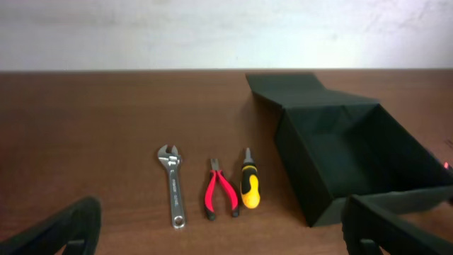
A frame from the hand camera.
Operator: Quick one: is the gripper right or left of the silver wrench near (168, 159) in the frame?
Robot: right
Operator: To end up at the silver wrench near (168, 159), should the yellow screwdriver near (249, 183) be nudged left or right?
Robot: left
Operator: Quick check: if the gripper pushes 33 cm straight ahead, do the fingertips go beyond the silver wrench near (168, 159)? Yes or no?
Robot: yes
